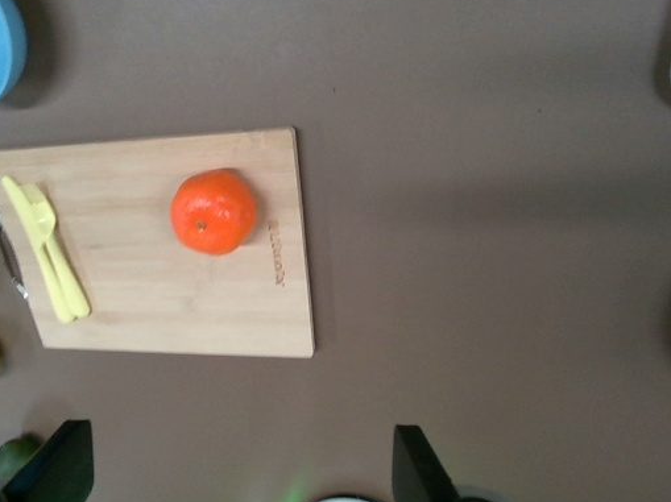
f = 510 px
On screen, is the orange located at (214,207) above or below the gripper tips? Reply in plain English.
The orange located at (214,207) appears above the gripper tips in the photo.
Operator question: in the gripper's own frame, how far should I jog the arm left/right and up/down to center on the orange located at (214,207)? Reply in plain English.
To center the orange located at (214,207) on the tool axis, the gripper moves 4.2cm to the left and 8.3cm up.
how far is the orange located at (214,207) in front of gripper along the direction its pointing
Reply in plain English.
For the fingertips to be even with the orange located at (214,207), the arm must advance 27.9cm.
